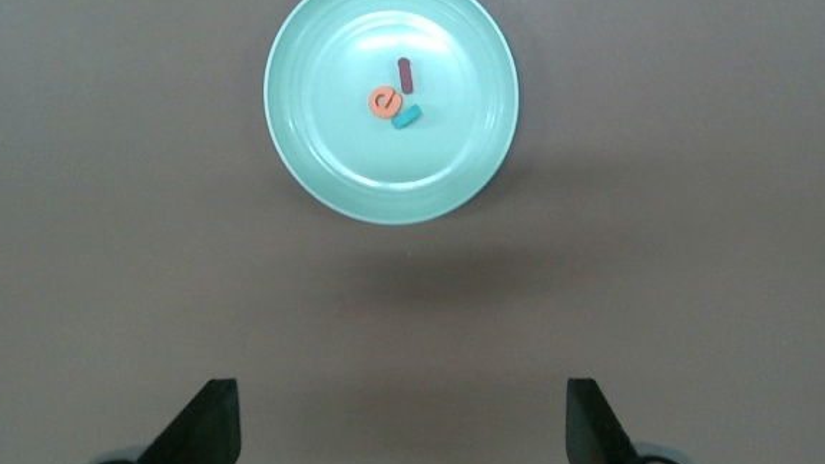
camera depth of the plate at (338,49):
44.0 cm
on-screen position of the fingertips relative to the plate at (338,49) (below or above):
below
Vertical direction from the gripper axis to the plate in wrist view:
up
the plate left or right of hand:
left
